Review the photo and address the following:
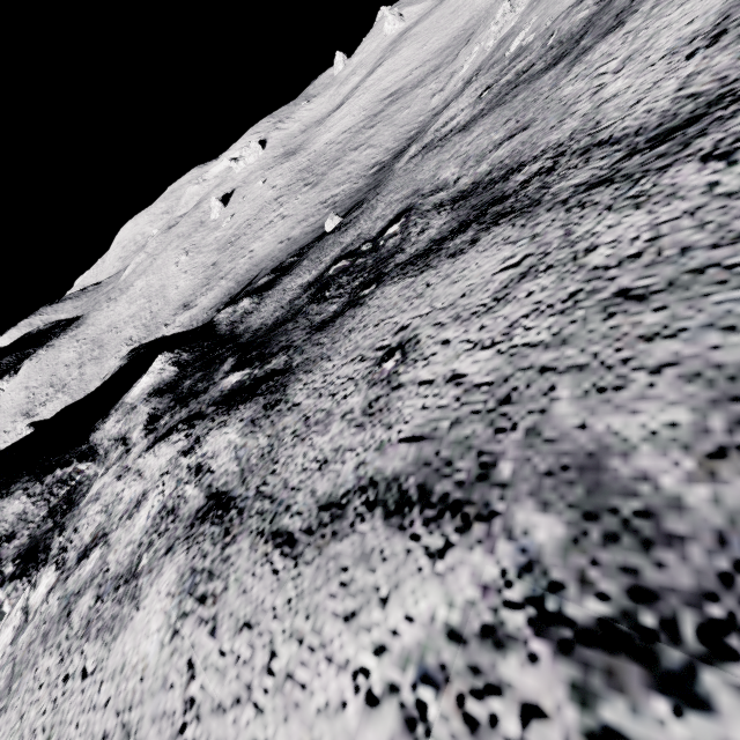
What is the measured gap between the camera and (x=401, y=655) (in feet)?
2.41

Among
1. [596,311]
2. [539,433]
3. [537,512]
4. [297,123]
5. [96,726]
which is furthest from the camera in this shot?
[297,123]

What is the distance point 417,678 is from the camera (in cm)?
69

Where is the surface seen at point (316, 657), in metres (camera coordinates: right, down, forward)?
(-0.12, 0.65, 0.84)

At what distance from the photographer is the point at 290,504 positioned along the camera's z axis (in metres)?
1.29

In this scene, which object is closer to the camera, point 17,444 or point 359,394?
point 359,394

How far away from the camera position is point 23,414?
53.5 meters

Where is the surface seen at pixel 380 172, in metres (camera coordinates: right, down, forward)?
(0.73, -13.19, 24.75)

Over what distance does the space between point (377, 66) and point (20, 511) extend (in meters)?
63.7

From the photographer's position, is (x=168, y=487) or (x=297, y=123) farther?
(x=297, y=123)

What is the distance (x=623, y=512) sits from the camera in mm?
653

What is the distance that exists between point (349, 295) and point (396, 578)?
6.62 ft

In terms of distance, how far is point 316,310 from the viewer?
9.12 feet

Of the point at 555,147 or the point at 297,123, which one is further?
the point at 297,123

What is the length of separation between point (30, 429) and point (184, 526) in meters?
18.0

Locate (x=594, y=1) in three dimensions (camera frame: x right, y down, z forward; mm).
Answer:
(1904, -3118, 3133)

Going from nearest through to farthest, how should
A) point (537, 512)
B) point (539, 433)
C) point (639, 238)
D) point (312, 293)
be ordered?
point (537, 512), point (539, 433), point (639, 238), point (312, 293)

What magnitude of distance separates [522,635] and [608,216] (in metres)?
1.24

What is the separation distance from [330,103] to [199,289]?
41068 millimetres

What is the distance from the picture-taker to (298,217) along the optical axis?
33.3 meters

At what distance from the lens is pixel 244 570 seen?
119 centimetres

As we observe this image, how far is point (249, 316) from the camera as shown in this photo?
434 cm

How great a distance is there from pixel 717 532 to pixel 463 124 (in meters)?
4.25
